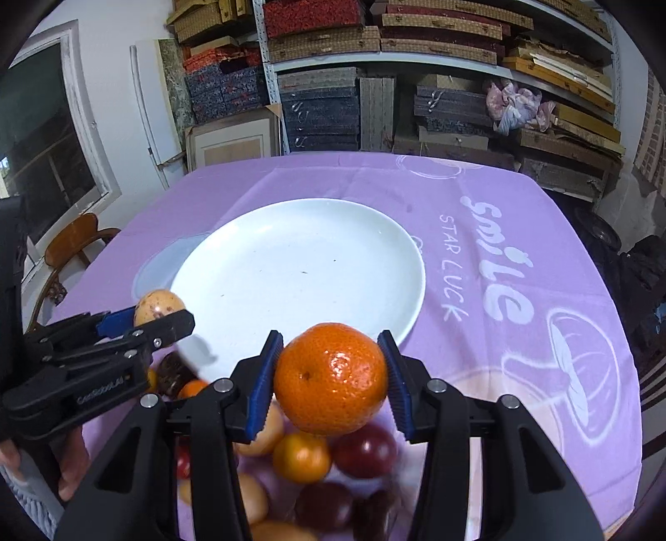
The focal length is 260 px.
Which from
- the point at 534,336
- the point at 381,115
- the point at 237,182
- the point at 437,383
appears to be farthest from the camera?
the point at 381,115

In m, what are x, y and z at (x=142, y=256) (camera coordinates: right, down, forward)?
(-0.329, -0.032, 0.364)

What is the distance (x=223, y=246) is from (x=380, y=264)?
0.625 feet

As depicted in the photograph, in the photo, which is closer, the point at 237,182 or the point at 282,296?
the point at 282,296

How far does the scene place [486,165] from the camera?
98.5 centimetres

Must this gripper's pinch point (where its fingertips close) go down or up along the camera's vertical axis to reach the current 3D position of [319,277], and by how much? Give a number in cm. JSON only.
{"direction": "up", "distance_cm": 3.3}

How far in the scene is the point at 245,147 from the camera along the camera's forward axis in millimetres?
1184

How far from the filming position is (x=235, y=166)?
599 millimetres

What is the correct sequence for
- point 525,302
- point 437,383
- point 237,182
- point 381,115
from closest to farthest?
point 437,383 < point 525,302 < point 237,182 < point 381,115

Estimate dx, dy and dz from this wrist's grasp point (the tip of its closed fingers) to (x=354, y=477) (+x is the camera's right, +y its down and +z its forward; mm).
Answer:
(17, 103, 5)

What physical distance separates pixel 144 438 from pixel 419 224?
34.9 cm

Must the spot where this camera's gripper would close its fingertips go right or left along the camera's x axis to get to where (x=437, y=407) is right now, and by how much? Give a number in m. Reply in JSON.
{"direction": "right", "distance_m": 0.032}

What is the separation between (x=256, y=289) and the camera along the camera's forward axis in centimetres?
26.3

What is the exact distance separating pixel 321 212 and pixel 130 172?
4.411ft

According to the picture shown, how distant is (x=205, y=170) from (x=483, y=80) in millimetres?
1309

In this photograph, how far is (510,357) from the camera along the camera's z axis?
0.178 m

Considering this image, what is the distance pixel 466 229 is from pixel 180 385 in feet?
1.229

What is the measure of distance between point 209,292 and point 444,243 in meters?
0.284

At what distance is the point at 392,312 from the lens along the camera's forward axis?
0.694 feet

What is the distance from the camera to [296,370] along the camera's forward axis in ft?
0.287

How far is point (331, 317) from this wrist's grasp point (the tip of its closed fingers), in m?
0.097

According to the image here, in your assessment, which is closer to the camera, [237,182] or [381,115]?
[237,182]

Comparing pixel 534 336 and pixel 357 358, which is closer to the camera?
pixel 357 358

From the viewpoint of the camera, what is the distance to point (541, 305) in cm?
20.8

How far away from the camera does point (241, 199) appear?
1.442 ft

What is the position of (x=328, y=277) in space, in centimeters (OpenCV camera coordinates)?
(0.0, 0.4, 26.2)

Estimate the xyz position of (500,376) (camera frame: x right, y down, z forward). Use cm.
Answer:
(14.2, 8.5, 16.4)
